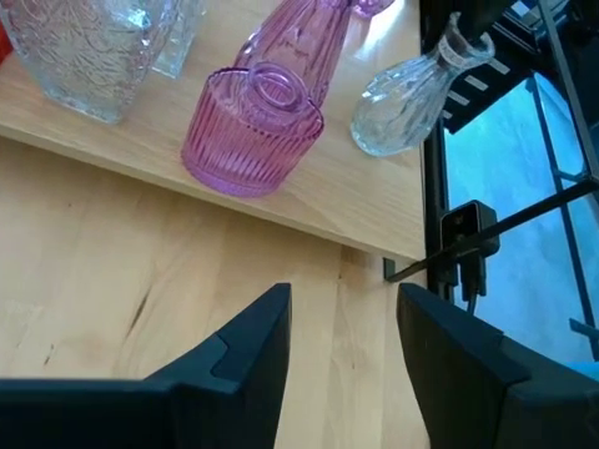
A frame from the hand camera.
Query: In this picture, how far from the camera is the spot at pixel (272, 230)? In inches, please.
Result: 12.6 inches
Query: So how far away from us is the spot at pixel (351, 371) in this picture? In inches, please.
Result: 11.9 inches
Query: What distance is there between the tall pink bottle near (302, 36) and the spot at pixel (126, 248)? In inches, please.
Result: 6.9 inches
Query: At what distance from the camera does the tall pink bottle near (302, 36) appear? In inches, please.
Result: 9.6 inches
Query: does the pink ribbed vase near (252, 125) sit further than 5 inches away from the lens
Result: Yes
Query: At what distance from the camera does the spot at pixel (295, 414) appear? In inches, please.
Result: 10.6 inches
